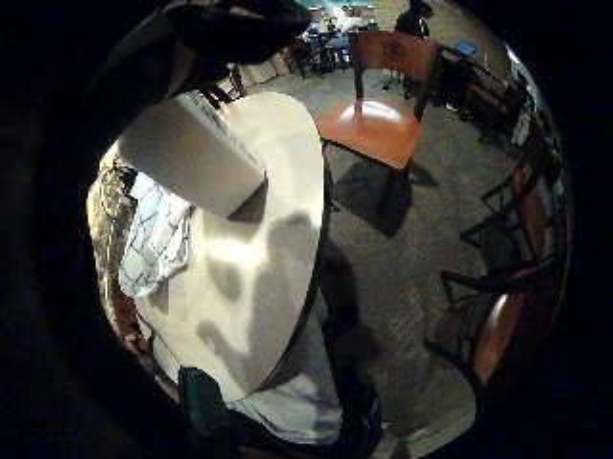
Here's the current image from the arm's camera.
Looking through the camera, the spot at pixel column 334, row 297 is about 73 cm away.
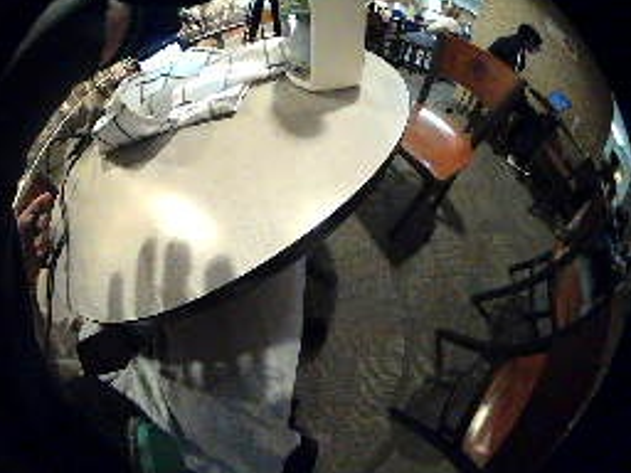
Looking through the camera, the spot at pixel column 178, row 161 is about 12 cm away.
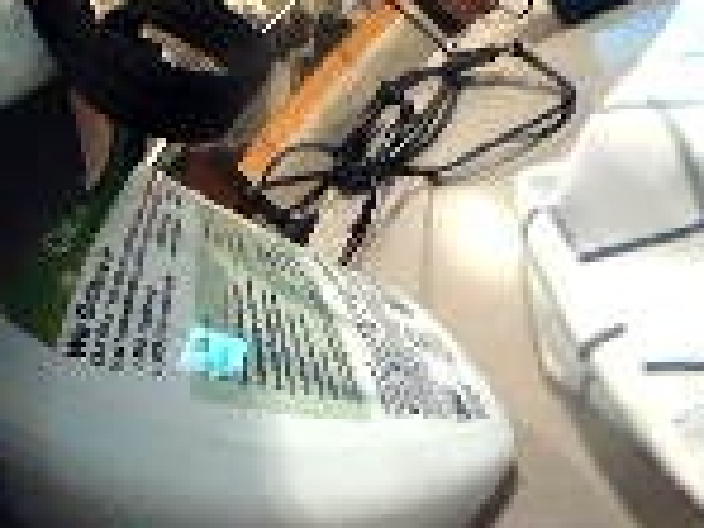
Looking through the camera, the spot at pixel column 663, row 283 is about 9 cm away.
